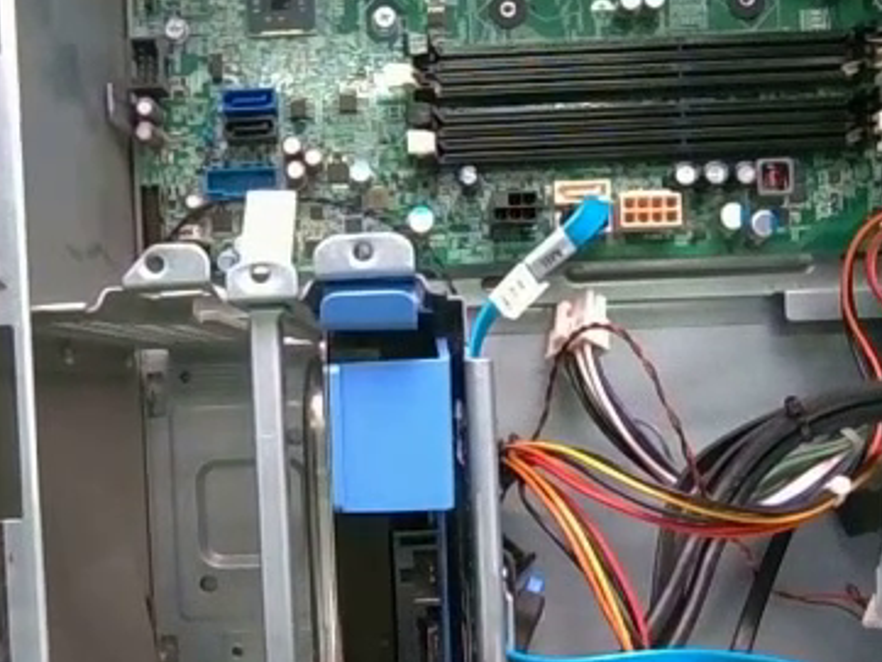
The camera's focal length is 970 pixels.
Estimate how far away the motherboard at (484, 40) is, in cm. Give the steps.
Physical span ≈ 22.8 cm
Edges: (130, 40), (880, 40)
Span in the image = 880 − 130 = 750 px
Distance = focal length × physical span / span in the image = 970 × 22.8 / 750 = 29.5 cm
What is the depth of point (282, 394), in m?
0.17
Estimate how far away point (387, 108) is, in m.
0.30
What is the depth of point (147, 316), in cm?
20.1
